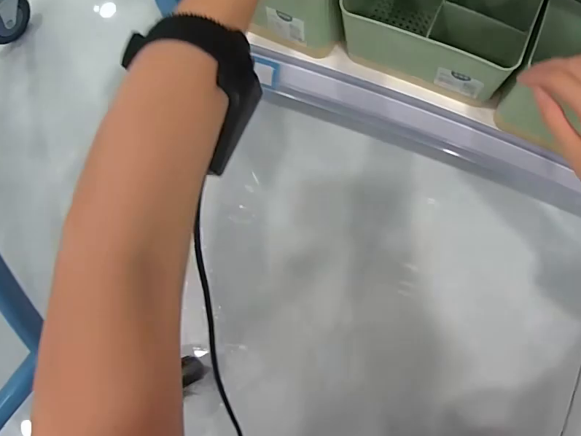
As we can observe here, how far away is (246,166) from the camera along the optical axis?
1.917 feet

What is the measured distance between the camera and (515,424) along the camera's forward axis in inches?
18.06

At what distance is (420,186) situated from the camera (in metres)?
0.552

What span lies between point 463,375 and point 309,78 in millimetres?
389

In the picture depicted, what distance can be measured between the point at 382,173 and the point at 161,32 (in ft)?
1.298

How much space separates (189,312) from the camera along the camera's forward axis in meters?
0.543

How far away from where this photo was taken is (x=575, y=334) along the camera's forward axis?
1.552 ft

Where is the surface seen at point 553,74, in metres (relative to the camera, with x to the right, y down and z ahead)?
(0.167, -0.097, 0.247)

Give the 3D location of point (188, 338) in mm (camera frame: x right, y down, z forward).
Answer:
(-129, 141, 524)

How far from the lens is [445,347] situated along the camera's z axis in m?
0.500

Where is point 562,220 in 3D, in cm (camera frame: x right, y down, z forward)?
(35.5, 0.2, 51.4)

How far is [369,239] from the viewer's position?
545mm

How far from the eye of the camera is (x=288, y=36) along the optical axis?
17.45 inches

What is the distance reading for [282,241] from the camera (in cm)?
55.4
